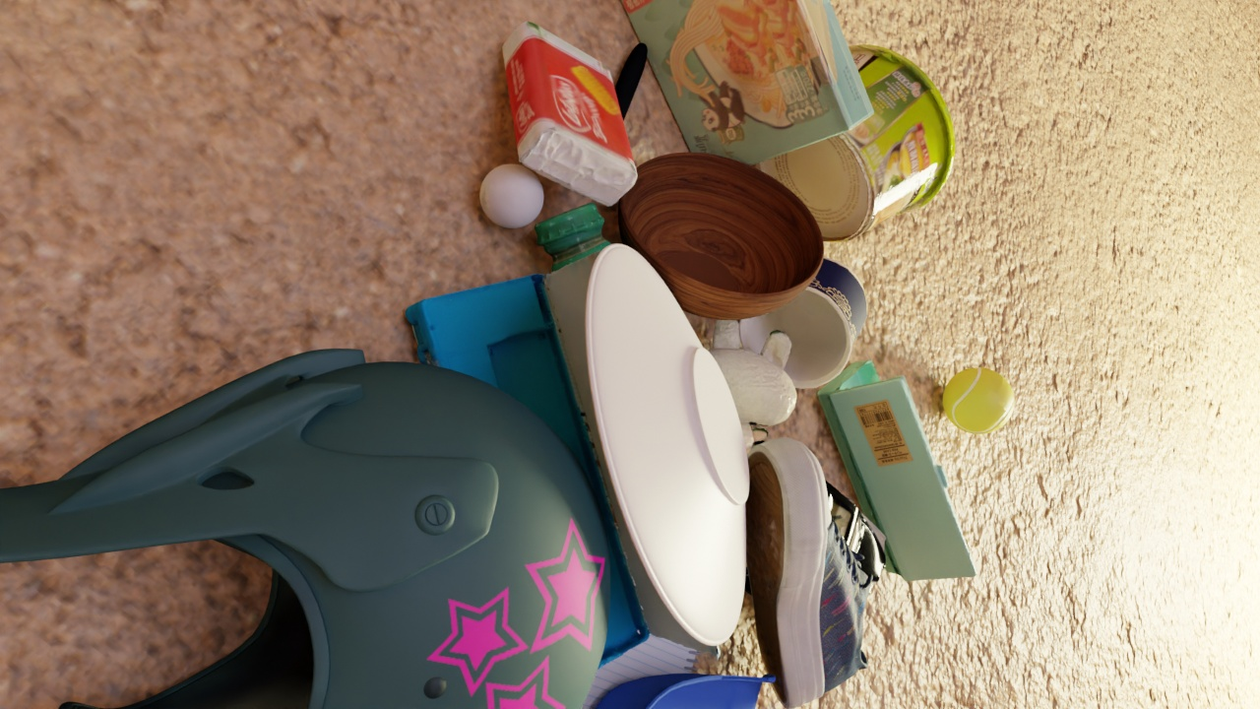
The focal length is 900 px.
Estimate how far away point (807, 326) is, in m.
0.67
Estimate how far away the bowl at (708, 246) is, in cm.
64.7
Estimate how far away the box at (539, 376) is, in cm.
52.4
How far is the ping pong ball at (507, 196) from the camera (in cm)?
57.1
